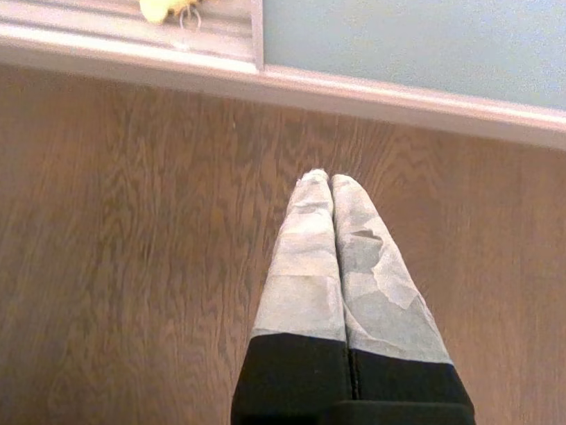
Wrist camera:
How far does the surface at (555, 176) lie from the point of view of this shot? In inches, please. 28.8 inches
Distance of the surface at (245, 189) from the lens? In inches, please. 27.7 inches
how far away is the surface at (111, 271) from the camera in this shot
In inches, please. 26.2 inches
